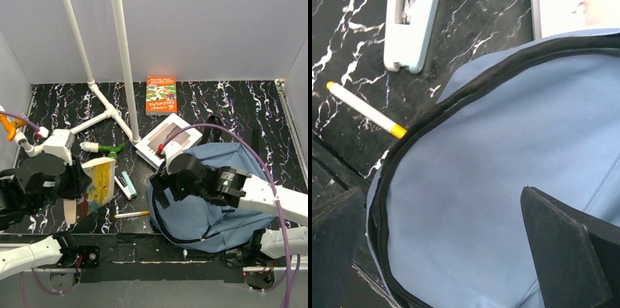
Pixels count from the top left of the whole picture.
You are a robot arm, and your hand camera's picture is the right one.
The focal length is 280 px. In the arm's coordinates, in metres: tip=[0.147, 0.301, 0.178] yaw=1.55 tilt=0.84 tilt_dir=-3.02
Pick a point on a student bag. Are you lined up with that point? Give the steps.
Student bag: at (534, 115)
Where the gripper would land if lowered straight down: (449, 175)
Error right in the picture ≈ 0.064 m
Error up in the picture ≈ 0.046 m
Picture right, in the arm's axes = (cos(yaw), sin(yaw)) = (cos(1.55), sin(1.55)) = (0.021, 1.000)
Picture up, in the arm's axes = (-sin(yaw), cos(yaw)) = (-1.000, 0.021)
Move = error right × picture right + error up × picture up = 0.064 × (0.021, 1.000) + 0.046 × (-1.000, 0.021) = (-0.045, 0.065) m
New position = tip + move = (0.147, 0.301) + (-0.045, 0.065) = (0.102, 0.366) m
Distance to move = √((-0.045)² + 0.065²) = 0.079 m
Lined up (within 0.02 m)? 0.079 ≥ 0.02, so no
